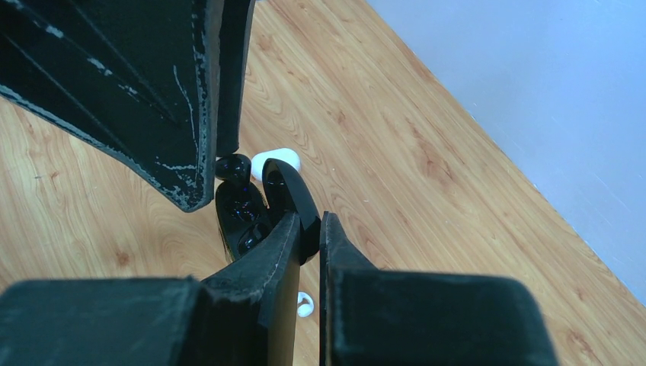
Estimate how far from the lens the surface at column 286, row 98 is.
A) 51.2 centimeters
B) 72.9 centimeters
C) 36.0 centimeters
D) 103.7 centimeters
A)
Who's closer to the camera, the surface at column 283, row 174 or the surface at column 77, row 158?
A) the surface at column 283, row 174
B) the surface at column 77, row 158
A)
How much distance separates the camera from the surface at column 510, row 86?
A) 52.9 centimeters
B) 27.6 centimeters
A)
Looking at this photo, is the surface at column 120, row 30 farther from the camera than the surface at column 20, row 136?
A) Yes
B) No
B)
